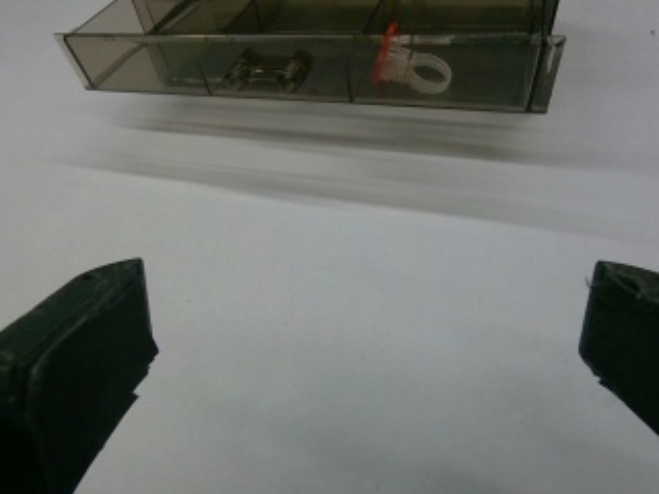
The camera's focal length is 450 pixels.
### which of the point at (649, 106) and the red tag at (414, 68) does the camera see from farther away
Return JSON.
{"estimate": "point at (649, 106)"}

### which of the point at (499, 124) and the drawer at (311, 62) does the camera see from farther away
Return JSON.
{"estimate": "point at (499, 124)"}

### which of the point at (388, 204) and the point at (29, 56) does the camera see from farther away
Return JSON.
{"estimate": "point at (29, 56)"}

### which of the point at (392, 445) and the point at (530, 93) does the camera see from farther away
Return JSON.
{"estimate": "point at (530, 93)"}

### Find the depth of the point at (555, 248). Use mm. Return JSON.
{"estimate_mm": 172}

